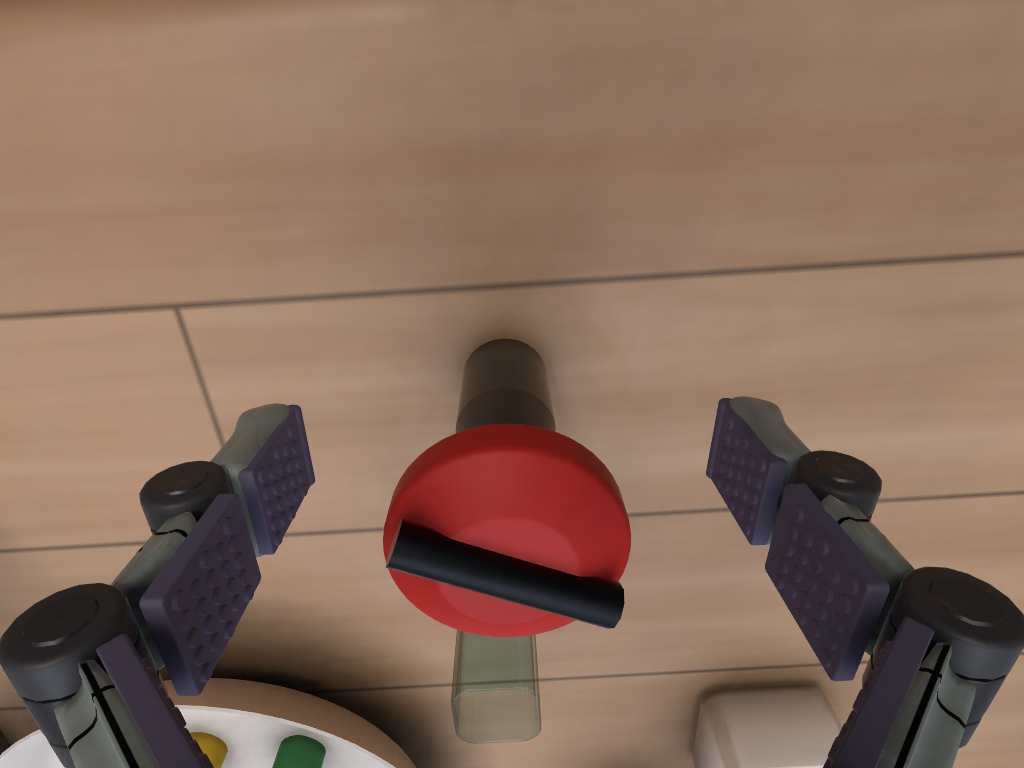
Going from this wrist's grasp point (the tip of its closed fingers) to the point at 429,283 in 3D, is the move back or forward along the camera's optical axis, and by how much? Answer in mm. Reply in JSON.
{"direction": "forward", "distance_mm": 85}

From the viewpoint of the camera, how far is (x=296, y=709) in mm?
288

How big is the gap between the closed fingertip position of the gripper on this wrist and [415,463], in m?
0.026

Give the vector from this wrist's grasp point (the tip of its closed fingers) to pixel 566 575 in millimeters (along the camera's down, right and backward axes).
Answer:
(33, 14, -3)

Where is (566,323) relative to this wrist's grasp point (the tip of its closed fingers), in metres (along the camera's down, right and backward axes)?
(-0.040, 0.023, -0.094)

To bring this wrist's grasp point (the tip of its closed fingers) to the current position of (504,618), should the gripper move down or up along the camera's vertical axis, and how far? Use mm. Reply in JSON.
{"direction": "down", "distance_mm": 47}

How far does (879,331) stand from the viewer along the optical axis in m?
0.237

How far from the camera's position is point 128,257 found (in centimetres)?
21.7

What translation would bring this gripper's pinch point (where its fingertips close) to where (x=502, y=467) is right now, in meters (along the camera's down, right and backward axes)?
(0.005, -0.002, 0.005)

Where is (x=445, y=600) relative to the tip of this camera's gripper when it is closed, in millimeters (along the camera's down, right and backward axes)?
(41, -17, -7)

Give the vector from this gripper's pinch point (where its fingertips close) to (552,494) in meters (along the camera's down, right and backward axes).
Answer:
(0.012, 0.010, 0.003)

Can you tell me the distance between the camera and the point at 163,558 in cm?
9.2

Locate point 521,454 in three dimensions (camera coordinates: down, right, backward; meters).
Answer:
(0.017, 0.002, -0.135)

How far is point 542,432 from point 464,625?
60mm

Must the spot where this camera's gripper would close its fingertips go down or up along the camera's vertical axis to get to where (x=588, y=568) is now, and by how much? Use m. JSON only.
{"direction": "down", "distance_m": 0.032}

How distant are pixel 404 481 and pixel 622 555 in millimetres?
60

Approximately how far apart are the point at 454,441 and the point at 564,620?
2.40 inches

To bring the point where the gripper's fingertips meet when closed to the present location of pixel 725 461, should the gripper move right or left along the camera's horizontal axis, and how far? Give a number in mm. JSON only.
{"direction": "right", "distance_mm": 51}

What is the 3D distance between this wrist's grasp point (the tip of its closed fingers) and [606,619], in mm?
50

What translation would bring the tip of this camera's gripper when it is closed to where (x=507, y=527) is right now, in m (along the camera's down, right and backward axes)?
(0.019, -0.001, 0.004)
